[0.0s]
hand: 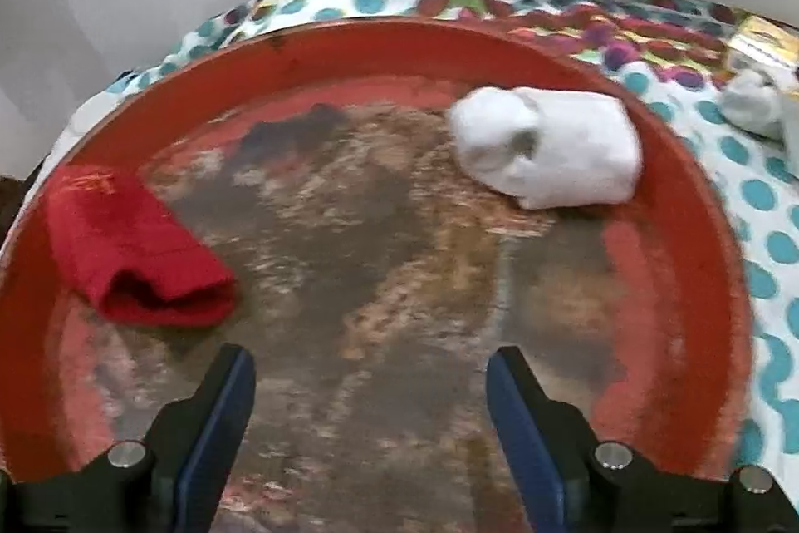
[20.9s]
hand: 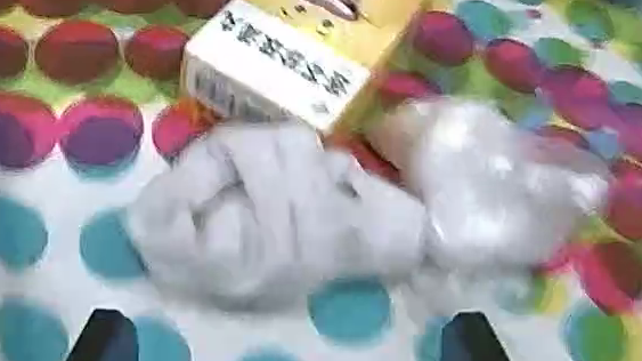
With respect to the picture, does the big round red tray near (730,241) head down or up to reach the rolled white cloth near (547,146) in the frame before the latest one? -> up
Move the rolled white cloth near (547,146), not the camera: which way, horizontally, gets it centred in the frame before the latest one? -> left
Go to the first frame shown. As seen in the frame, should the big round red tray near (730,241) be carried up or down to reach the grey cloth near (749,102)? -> up
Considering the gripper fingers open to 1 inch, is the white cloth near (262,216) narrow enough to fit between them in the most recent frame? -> no
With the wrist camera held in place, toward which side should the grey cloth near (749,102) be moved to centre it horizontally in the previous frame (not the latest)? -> left
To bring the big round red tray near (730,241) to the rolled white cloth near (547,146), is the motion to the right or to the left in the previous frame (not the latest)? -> left
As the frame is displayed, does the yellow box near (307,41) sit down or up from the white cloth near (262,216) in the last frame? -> up
